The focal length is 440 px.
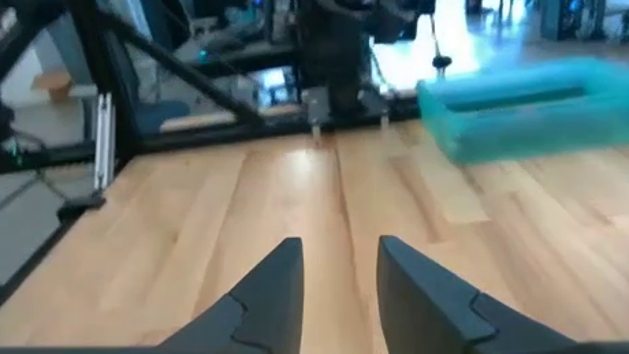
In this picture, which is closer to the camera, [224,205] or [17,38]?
[224,205]

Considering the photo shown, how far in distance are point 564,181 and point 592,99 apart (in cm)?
11.2

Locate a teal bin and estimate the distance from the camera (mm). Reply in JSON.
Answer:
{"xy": [544, 115], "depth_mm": 513}

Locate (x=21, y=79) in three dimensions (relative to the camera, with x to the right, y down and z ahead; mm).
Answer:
(-3303, -1093, 4849)

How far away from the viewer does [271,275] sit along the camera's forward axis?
8.1 cm

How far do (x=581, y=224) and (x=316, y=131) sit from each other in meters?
0.386

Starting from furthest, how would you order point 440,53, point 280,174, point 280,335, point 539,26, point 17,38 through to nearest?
point 539,26
point 440,53
point 17,38
point 280,174
point 280,335

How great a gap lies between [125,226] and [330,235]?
25.0cm

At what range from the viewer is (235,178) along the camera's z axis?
59.6 cm

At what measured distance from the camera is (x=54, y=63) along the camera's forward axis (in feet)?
16.487

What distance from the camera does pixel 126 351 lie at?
35mm

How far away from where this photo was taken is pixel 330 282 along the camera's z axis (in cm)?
37.6

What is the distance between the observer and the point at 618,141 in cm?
53.6

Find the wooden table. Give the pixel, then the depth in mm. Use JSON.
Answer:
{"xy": [181, 231], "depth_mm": 484}

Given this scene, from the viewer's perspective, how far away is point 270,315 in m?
0.066

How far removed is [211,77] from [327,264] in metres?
0.865

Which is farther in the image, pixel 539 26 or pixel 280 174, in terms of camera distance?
pixel 539 26

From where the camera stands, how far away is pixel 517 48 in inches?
181.13

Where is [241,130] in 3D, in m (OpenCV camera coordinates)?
(-0.119, -0.075, 0.716)
